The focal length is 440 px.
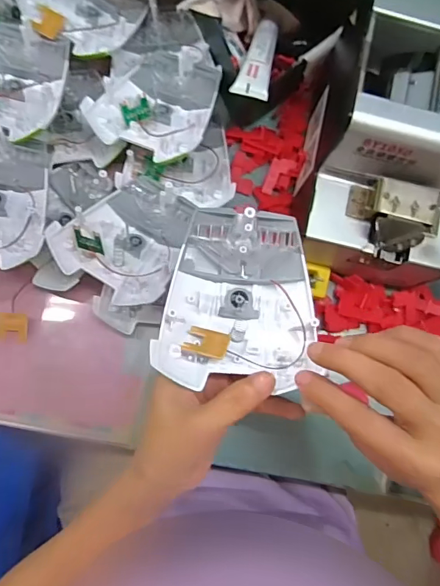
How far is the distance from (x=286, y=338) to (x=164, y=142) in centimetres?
19.5

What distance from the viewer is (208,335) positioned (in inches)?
10.38

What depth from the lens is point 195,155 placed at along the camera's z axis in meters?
0.409

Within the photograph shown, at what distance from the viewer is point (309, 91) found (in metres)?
0.416

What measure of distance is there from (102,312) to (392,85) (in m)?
0.281

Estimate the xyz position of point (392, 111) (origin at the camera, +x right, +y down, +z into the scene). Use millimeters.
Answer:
(110, -115, 281)

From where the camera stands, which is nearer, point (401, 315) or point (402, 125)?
point (402, 125)

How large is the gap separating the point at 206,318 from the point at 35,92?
0.806 ft

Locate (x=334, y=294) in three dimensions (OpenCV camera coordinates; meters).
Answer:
(0.108, 0.002, 0.408)

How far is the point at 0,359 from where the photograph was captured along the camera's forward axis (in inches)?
14.68

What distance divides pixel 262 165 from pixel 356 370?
255 mm

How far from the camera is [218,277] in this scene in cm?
27.7

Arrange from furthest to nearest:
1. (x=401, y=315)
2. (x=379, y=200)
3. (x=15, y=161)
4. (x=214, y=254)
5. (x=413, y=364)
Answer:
(x=401, y=315) → (x=15, y=161) → (x=379, y=200) → (x=214, y=254) → (x=413, y=364)

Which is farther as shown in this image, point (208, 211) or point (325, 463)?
point (325, 463)

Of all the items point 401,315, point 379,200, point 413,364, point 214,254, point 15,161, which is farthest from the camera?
point 401,315

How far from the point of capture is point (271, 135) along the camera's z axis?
1.321ft

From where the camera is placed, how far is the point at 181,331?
0.875 ft

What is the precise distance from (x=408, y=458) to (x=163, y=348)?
141 mm

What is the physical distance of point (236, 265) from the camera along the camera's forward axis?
10.83 inches

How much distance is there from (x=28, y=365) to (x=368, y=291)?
0.306 m

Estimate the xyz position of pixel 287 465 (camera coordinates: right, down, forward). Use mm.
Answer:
(61, 154, 385)

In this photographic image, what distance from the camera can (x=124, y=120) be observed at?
0.376 metres
